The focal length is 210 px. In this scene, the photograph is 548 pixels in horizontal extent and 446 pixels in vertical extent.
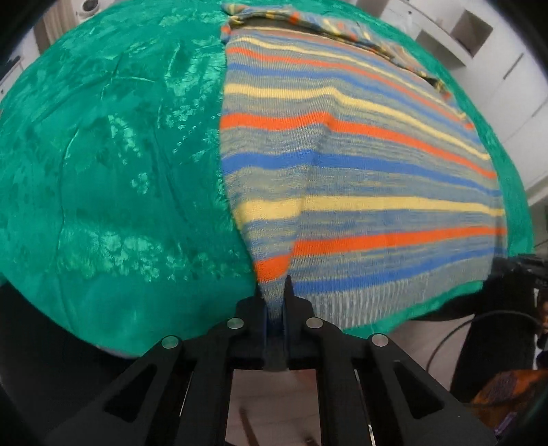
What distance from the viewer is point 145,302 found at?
0.331 feet

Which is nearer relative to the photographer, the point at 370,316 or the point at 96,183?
the point at 96,183

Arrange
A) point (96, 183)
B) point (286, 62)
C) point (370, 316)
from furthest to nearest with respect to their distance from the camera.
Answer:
point (286, 62), point (370, 316), point (96, 183)

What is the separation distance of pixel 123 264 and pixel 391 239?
17.2 cm

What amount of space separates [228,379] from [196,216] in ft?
0.277

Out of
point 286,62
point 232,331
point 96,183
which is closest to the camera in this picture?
point 232,331

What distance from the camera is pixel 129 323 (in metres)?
0.096

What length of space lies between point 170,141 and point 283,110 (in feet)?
0.257

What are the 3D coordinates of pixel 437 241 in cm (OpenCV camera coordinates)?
(14.1, 1.2, 13.8)

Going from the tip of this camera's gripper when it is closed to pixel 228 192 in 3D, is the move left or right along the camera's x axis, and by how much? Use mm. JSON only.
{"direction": "left", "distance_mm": 24}

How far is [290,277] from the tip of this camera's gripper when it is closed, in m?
0.026

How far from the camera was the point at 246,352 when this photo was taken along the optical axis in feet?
0.220

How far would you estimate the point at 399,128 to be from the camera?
0.495 ft

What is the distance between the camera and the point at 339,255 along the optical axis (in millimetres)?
121

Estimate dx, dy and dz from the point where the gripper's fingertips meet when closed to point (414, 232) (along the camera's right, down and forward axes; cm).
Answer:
(10.9, -3.1, 0.3)

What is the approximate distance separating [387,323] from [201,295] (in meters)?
0.124

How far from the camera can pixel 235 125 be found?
0.400 feet

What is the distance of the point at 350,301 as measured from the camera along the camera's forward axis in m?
0.118

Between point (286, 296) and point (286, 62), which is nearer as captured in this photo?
point (286, 296)

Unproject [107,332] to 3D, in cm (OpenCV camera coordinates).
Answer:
(-10.3, 6.6, 8.9)

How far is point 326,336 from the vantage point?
0.070 metres

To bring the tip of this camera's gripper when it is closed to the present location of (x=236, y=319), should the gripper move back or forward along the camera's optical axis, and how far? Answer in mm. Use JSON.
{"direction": "back", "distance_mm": 51}

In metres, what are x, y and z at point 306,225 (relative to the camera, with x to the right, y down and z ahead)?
(0.019, -0.001, 0.118)

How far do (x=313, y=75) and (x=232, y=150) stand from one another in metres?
0.108

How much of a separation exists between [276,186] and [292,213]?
18 millimetres

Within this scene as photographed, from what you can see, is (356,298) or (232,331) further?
(356,298)

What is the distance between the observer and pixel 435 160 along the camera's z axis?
15.3 centimetres
